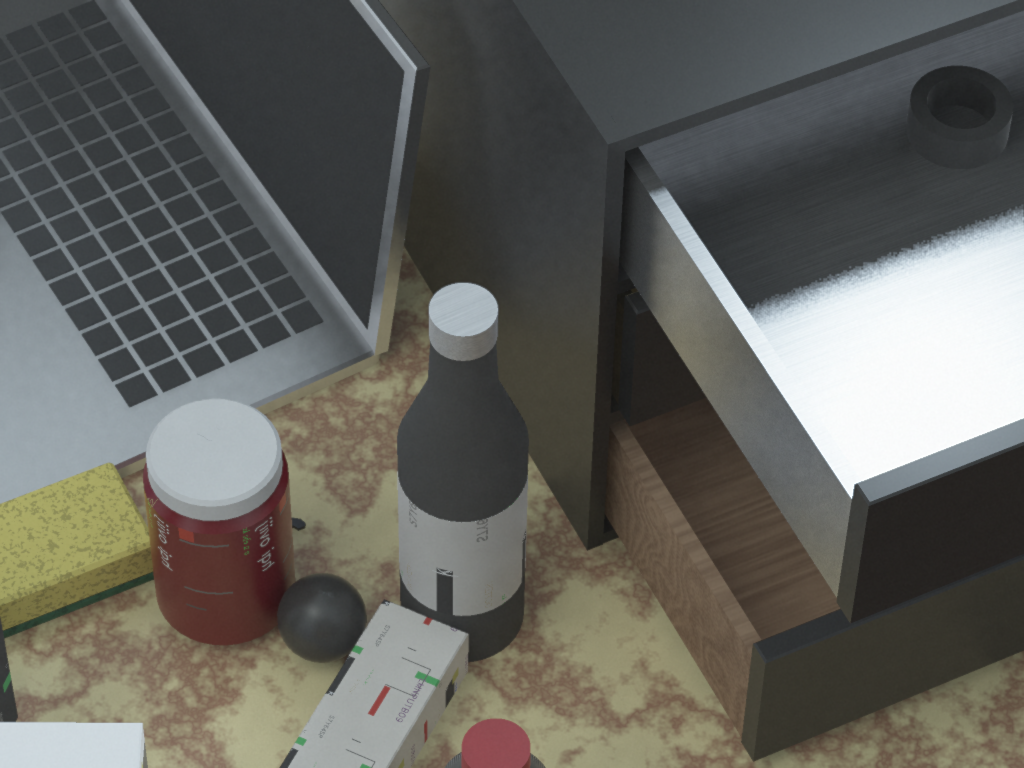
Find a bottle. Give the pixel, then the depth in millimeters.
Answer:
(464, 481), 1591 millimeters

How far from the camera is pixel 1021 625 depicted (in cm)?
167.8

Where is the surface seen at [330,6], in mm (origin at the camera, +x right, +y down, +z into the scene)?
(-88, -183, 1718)

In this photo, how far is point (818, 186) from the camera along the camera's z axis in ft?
5.320

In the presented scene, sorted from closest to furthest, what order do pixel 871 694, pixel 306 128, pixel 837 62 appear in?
pixel 837 62, pixel 871 694, pixel 306 128

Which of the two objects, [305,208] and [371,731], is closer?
[371,731]

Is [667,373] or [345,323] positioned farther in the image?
[345,323]

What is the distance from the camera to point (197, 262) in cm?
183.9

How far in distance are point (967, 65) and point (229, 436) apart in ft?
1.271

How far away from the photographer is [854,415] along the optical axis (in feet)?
5.053

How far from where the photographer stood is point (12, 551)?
1.702m

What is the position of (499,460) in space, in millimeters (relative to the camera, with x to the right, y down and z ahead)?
(-6, 34, 1592)

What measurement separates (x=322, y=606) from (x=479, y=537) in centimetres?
9.5

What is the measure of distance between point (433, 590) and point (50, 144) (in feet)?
1.250

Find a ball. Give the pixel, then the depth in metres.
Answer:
(321, 617), 1.670 metres

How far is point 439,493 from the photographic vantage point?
1598mm

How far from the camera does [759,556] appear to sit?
1.729m

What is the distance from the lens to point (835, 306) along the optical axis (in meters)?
1.578

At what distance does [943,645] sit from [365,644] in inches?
10.66
